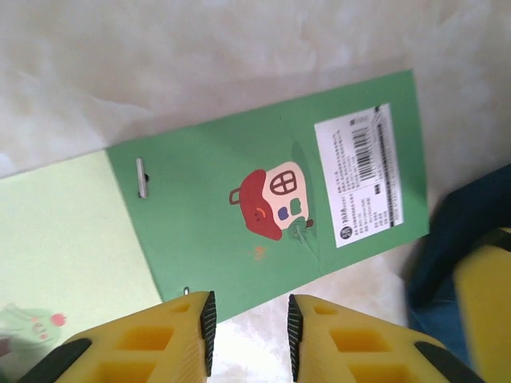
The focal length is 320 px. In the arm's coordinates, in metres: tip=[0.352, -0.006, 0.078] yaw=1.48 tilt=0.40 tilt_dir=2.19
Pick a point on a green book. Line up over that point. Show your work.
Green book: pixel (270, 197)
Spot straight below the gripper: (218, 249)
Gap right in the picture ≈ 0.024 m
Gap up in the picture ≈ 0.022 m
Picture right, in the arm's axes = (cos(yaw), sin(yaw)) = (cos(1.48), sin(1.48)) = (0.091, 0.996)
Picture up, in the arm's axes = (-sin(yaw), cos(yaw)) = (-0.996, 0.091)
Move = gap right × picture right + gap up × picture up = 0.024 × (0.091, 0.996) + 0.022 × (-0.996, 0.091) = (-0.020, 0.026) m
Goal = tip + move = (0.352, -0.006) + (-0.020, 0.026) = (0.332, 0.020) m
Distance to move = √((-0.020)² + 0.026²) = 0.033 m
Lined up already (within 0.02 m)? 0.033 ≥ 0.02, so no
